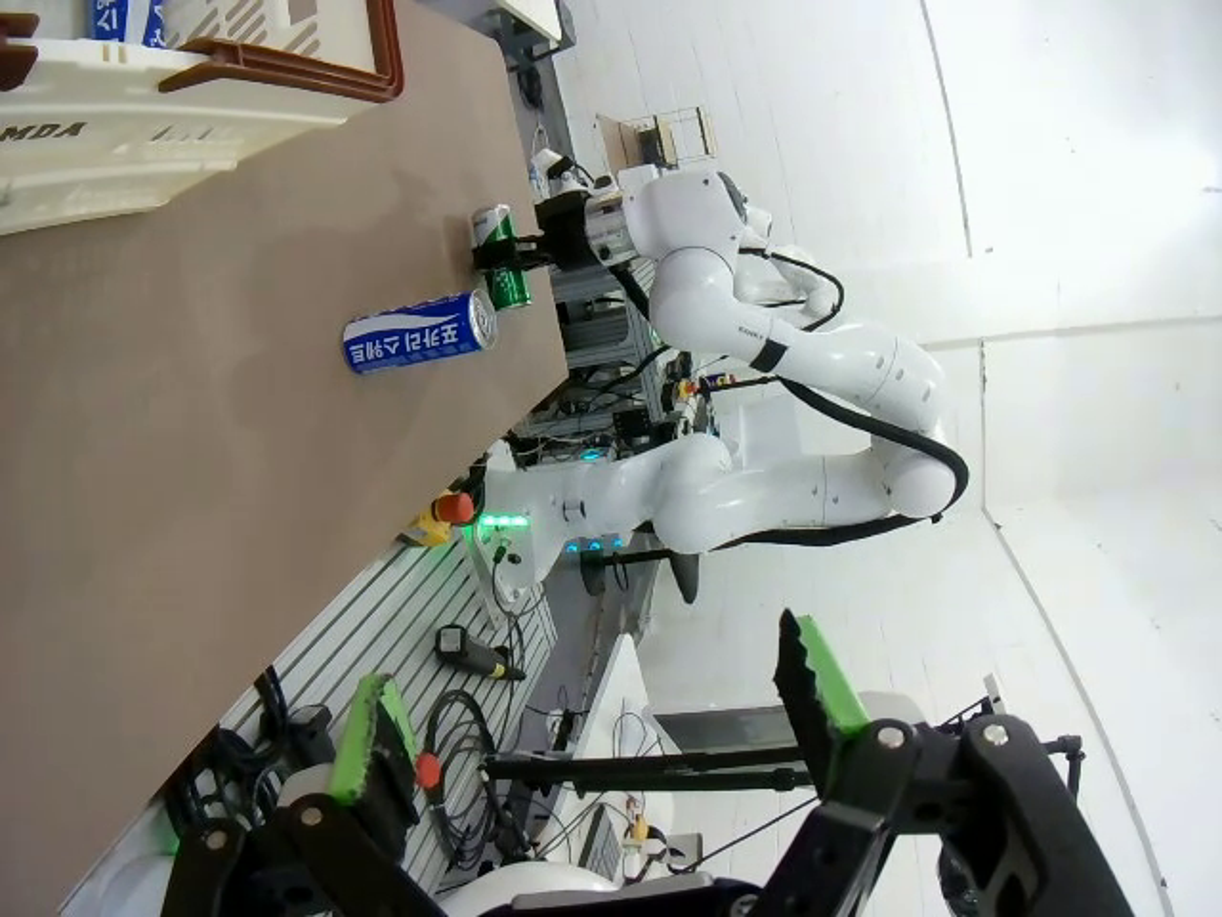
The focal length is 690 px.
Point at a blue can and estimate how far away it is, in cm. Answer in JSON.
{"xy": [451, 325], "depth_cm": 55.8}
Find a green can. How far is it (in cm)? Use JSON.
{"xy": [489, 224], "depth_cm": 83.0}
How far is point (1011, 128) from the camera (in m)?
3.172
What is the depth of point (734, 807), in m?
2.470
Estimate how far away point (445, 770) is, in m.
0.888
